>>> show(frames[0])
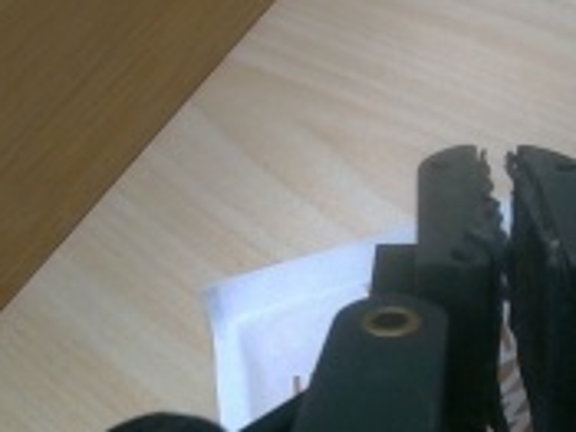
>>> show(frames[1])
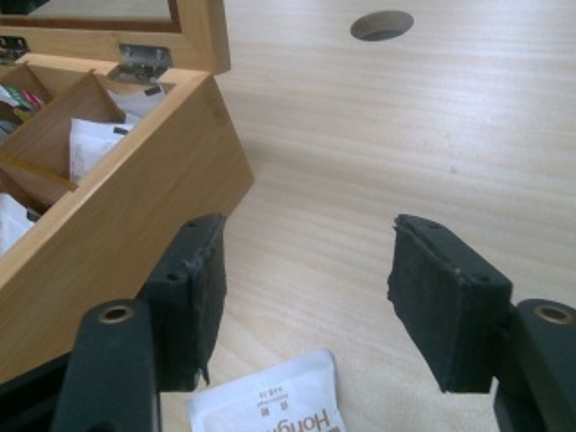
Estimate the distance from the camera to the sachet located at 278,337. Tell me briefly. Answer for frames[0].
0.133 m from the camera.
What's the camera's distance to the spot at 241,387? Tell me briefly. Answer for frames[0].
It's about 0.134 m away.
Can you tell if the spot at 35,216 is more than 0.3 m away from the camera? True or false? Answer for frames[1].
false
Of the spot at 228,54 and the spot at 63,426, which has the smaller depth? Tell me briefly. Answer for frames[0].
I'd say the spot at 63,426.
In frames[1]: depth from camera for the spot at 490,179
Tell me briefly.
0.203 m.
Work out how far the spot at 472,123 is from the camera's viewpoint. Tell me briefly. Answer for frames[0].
Approximately 0.147 m.
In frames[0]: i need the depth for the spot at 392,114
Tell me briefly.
0.155 m or so.
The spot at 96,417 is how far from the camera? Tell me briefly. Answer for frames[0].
Looks like 0.147 m.
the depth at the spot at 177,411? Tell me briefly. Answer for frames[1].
Approximately 0.162 m.
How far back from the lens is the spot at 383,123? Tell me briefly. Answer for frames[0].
0.155 m or so.
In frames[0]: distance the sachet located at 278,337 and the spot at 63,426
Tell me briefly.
My estimate is 0.046 m.
